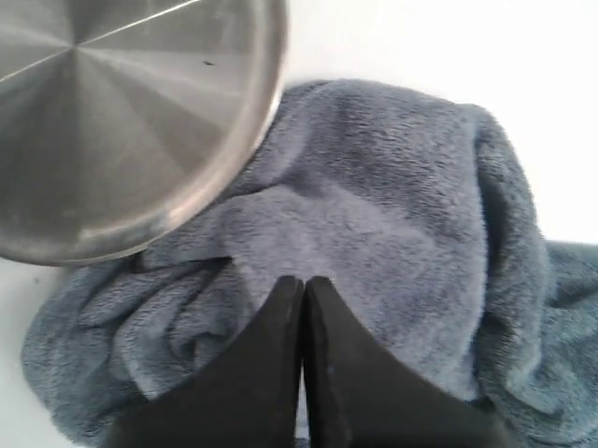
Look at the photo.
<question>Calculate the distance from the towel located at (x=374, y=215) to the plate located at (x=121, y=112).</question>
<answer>0.168 meters</answer>
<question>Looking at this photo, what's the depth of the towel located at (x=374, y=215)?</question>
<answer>0.216 meters</answer>
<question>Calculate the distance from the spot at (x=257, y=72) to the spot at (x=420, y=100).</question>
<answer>0.097 meters</answer>
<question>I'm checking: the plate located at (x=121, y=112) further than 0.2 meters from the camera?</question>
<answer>yes</answer>
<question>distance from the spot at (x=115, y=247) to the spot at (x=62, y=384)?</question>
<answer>0.079 meters</answer>
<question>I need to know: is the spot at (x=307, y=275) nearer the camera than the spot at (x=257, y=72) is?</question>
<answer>yes</answer>
